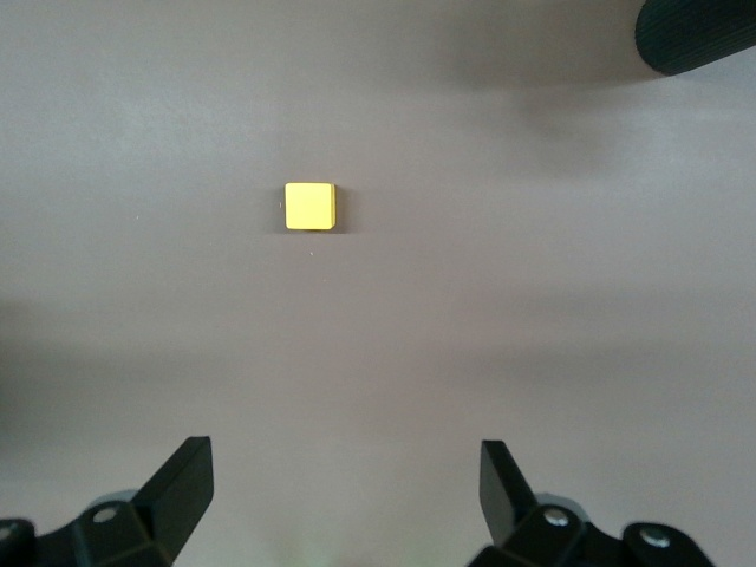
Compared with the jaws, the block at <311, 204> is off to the left.
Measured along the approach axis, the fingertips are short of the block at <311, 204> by 35 centimeters.
